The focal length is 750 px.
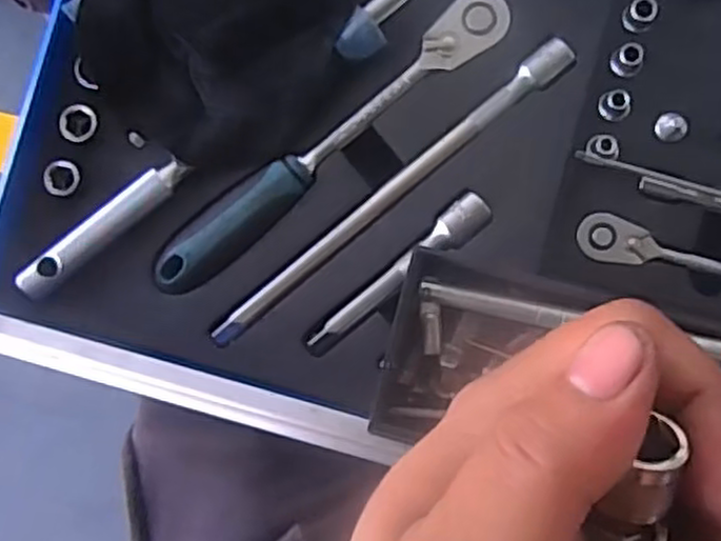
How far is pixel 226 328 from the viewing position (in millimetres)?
414

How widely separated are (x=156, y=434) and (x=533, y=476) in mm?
362

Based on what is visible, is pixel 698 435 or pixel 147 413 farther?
pixel 147 413

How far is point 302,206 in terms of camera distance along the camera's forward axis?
0.413m

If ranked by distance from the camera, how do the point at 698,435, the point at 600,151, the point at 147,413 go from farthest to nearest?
the point at 147,413 → the point at 600,151 → the point at 698,435

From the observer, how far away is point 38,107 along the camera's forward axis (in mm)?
416

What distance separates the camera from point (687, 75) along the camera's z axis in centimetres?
39.9

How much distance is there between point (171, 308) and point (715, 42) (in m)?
0.329

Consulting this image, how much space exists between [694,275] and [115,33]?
0.338m

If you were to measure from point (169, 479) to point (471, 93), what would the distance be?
0.283 meters

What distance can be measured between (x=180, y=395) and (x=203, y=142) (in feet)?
0.445

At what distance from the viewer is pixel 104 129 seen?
1.373ft

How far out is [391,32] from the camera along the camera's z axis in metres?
0.407

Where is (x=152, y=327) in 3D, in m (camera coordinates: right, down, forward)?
(-0.114, 0.031, 0.416)

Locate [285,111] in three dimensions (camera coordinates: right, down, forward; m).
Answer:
(-0.040, -0.086, 0.407)

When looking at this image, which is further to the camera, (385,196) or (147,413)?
(147,413)

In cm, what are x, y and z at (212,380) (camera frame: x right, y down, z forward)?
(-7.7, 5.8, 39.5)

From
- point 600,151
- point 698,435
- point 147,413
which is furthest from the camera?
point 147,413

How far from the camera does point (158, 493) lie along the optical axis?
444mm

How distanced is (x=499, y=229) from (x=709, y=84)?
0.138m

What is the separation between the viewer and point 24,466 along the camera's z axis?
142.6 centimetres

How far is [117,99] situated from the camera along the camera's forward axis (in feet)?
1.371
